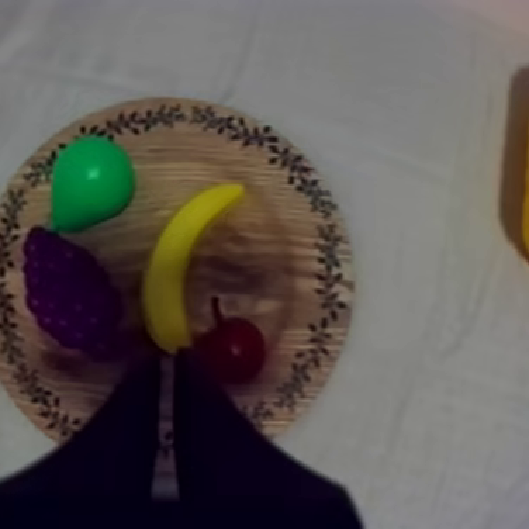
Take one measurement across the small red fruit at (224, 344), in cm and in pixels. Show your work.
Physical size ≈ 4.9 cm
Edge pixels: (205, 332), (260, 369)
Apparent size = √((260 - 205)² + (369 - 332)²) = 66 px
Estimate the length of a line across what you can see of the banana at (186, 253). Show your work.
Physical size ≈ 12.5 cm
Edge pixels: (155, 340), (211, 186)
Apparent size = √((211 - 155)² + (340 - 186)²) = 164 px
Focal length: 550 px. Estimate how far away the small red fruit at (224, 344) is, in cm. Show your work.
Depth = focal length · physical size / apparent size = 550 · 4.9 / 66 = 40.8 cm
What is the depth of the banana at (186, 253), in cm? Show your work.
Depth = focal length · physical size / apparent size = 550 · 12.5 / 164 = 41.9 cm
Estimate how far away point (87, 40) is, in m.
0.48
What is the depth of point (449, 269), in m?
0.43
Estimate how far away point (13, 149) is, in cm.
46.6
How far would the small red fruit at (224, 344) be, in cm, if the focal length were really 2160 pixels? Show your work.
Depth = focal length · physical size / apparent size = 2160 · 4.9 / 66 = 160.4 cm
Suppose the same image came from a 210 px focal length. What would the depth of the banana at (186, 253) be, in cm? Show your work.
Depth = focal length · physical size / apparent size = 210 · 12.5 / 164 = 16.0 cm
